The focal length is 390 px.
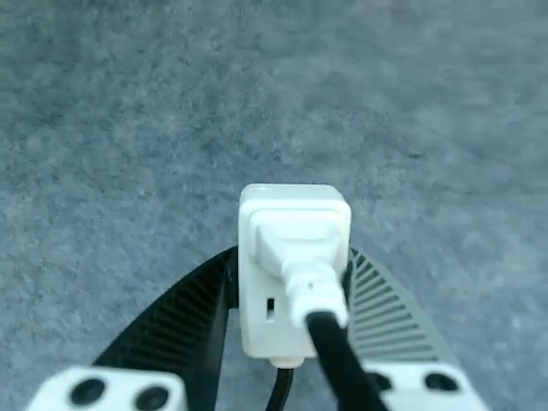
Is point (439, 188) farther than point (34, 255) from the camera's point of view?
No

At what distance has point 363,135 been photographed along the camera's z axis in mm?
156

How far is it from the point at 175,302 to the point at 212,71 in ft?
0.338

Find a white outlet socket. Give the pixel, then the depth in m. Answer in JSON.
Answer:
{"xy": [257, 321], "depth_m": 0.121}

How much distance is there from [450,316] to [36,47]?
22.1 cm

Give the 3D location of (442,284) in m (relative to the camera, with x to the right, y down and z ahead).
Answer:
(0.070, 0.032, 0.160)

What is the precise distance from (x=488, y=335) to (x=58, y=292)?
0.210 meters

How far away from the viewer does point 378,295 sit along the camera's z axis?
0.104 meters

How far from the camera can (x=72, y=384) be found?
73 millimetres

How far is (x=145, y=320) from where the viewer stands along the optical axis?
95 millimetres

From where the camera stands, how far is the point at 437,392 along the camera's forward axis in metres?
0.073

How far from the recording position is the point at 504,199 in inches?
5.83

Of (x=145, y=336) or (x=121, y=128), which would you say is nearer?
(x=145, y=336)

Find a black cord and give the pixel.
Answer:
(337,360)

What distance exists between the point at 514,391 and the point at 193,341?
14.5cm

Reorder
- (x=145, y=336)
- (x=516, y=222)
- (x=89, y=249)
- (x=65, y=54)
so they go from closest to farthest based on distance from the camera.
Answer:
(x=145, y=336), (x=516, y=222), (x=65, y=54), (x=89, y=249)

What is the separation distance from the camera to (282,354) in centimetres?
12.3

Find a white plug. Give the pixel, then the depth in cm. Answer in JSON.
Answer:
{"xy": [294, 236], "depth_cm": 11.2}

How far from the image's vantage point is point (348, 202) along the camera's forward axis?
162 millimetres

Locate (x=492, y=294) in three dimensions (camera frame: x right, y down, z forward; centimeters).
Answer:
(8.8, 3.5, 15.6)
